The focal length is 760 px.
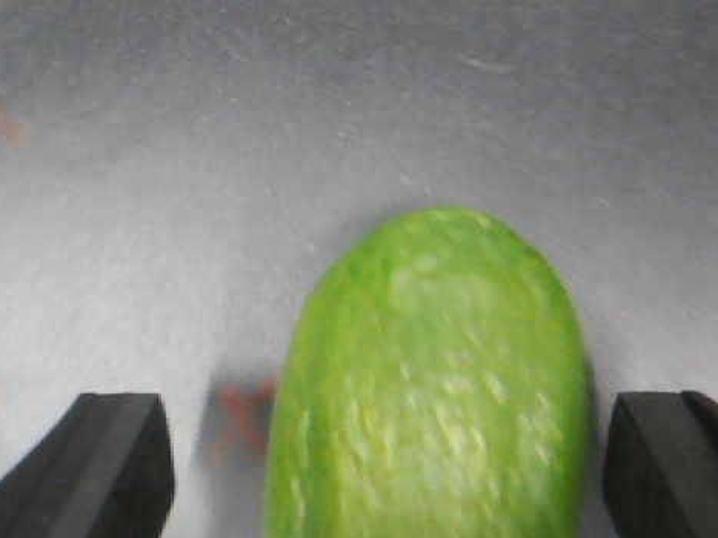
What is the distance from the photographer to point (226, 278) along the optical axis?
0.487 ft

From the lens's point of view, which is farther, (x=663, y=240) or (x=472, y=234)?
(x=663, y=240)

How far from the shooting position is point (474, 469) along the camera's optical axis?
10.0 cm

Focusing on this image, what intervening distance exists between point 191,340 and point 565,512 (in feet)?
0.251

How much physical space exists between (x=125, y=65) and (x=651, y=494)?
0.410ft

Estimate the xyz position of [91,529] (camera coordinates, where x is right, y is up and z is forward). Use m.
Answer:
(-0.030, -0.029, 0.087)

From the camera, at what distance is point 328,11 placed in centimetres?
15.5

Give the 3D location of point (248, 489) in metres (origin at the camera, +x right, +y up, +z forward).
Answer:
(-0.020, -0.041, 0.143)

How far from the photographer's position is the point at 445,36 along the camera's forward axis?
0.153m

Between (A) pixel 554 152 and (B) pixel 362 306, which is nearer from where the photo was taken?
(B) pixel 362 306

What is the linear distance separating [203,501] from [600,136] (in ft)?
0.341

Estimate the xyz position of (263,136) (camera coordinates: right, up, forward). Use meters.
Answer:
(-0.019, 0.027, 0.152)

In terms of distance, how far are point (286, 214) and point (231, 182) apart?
0.013m

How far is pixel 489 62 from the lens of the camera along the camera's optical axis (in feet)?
0.497

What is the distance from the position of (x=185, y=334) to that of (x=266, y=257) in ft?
0.070

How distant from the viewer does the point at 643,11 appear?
5.96 inches

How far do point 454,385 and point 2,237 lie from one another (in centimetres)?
9.9

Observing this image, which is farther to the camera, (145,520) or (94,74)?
(94,74)

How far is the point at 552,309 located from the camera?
11.2cm

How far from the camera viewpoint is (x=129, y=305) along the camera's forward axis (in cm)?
14.9

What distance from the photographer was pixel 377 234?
11.9 cm
